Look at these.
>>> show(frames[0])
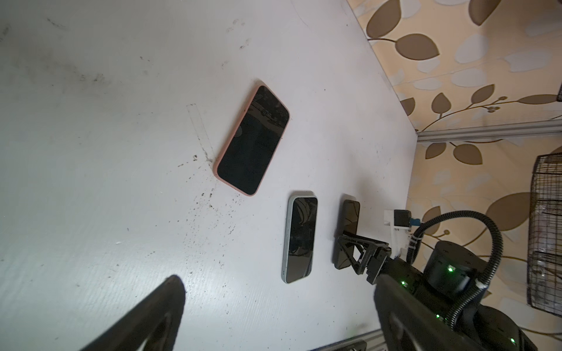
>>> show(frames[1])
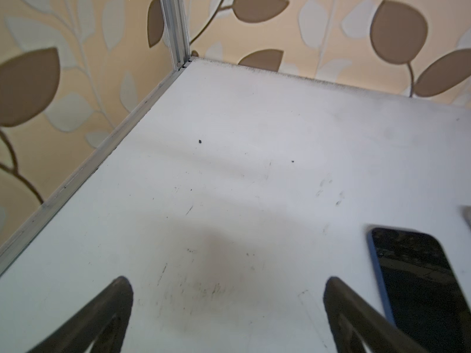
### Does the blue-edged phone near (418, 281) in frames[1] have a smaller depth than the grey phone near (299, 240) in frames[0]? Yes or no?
yes

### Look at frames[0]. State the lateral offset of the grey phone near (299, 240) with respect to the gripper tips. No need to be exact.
right by 4 centimeters

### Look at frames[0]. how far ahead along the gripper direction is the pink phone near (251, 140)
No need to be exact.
~22 centimeters

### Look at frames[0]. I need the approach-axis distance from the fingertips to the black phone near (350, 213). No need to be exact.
~32 centimeters

